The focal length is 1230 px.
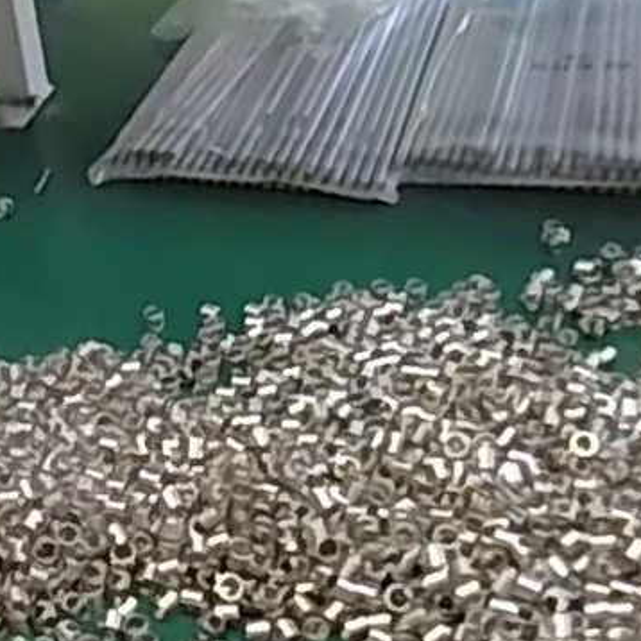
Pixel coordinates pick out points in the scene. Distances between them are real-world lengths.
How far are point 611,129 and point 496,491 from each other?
1.133 ft

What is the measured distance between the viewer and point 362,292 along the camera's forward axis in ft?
2.097

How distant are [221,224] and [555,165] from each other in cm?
19.6

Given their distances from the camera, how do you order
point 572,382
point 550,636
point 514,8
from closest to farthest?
point 550,636, point 572,382, point 514,8

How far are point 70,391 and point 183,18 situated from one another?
18.26 inches

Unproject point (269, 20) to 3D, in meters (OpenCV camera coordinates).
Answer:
(-0.037, -0.210, 0.893)

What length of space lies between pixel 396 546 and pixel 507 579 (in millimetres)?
43

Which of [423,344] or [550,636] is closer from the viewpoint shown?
[550,636]

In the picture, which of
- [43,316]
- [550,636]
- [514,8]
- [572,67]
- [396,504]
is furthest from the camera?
[514,8]

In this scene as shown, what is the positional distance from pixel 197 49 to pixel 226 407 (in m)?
0.416

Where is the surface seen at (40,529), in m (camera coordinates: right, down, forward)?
(-0.111, 0.082, 0.476)

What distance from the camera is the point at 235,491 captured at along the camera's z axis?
48.8 cm

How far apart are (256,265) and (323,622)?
29.0cm

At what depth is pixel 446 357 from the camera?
591 millimetres

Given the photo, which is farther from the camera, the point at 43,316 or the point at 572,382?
the point at 43,316

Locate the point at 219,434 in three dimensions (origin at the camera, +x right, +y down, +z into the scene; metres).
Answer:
(-0.044, 0.050, 0.538)

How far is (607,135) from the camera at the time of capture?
75.8 cm

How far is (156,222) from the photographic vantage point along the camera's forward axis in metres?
0.743

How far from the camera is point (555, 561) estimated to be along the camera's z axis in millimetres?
460

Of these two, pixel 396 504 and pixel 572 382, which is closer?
pixel 396 504

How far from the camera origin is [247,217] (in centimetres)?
73.7

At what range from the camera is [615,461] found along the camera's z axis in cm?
49.8

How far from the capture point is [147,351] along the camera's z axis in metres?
0.601
